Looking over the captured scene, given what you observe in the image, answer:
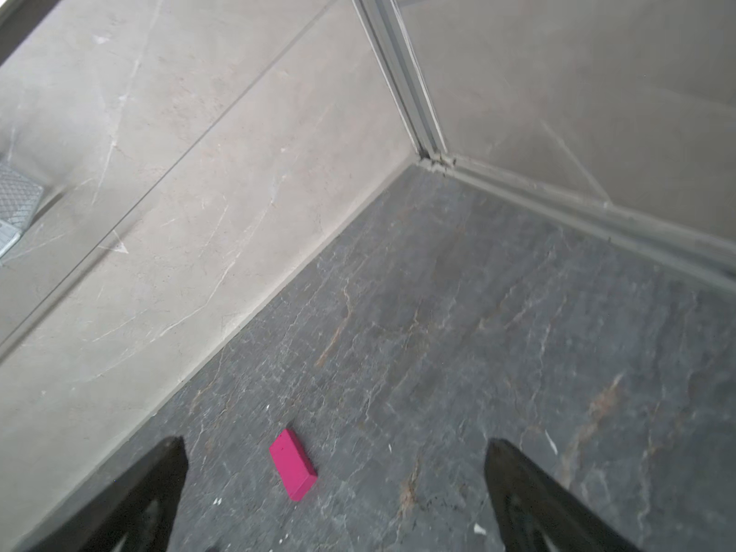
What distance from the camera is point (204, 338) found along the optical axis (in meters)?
0.513

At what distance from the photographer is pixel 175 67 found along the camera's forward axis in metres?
0.348

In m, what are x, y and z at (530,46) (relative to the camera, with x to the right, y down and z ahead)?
(0.147, -0.196, 0.299)

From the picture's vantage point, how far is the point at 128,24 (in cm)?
31.5

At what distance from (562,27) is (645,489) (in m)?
0.317

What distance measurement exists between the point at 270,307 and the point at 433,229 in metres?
0.278

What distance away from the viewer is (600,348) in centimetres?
26.1

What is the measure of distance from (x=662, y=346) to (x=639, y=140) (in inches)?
6.35

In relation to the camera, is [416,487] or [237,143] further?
[237,143]

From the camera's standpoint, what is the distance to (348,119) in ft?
1.519

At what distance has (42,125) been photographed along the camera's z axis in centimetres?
31.4

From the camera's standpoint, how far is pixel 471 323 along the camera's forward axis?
32.1cm

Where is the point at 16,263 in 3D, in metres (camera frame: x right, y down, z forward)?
(-0.447, -0.015, 0.351)

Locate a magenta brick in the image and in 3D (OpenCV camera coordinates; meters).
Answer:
[293,463], at (-0.077, 0.179, 0.310)

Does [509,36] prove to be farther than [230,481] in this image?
No

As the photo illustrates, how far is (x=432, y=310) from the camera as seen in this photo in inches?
13.75

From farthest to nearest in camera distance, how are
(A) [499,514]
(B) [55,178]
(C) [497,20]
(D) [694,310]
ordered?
(B) [55,178] > (C) [497,20] > (D) [694,310] > (A) [499,514]

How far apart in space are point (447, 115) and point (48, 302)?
24.06 inches
